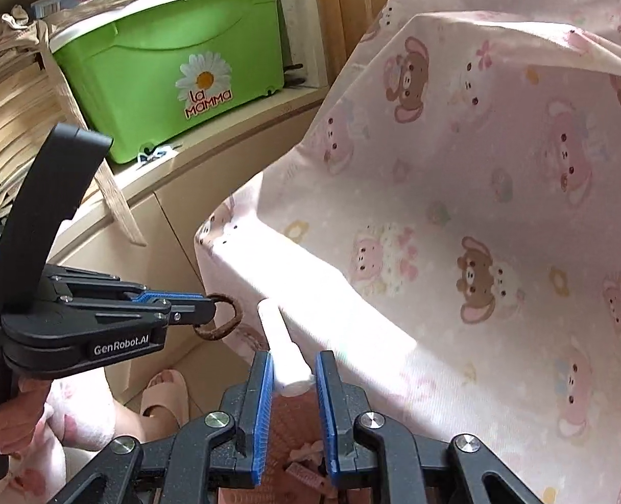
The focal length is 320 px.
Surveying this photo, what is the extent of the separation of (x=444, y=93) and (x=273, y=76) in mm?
443

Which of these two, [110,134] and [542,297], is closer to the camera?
[542,297]

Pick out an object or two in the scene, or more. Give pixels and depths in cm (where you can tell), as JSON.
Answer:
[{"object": "pink slipper", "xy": [164, 395], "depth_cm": 55.8}, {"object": "hair tie", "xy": [223, 321]}, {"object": "cream cabinet", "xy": [172, 211], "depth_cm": 50.4}, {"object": "green La Mamma bin", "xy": [172, 63], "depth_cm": 41.0}]

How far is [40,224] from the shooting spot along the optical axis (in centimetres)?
8.8

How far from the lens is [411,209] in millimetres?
313

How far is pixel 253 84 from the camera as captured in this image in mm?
559

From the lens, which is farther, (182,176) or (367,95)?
(182,176)

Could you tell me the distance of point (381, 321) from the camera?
8.90 inches

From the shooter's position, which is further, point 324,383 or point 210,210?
point 210,210

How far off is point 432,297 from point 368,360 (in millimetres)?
76

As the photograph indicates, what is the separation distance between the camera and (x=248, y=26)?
46.8 centimetres

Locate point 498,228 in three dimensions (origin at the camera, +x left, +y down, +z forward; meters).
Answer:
(-0.186, -0.027, 0.272)

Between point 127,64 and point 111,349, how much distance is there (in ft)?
1.498

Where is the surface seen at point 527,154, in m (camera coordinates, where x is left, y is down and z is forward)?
(-0.199, -0.093, 0.228)

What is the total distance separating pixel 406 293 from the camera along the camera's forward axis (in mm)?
243

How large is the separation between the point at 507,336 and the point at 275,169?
281mm

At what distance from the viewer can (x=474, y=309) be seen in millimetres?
222

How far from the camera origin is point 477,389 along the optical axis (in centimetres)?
17.6
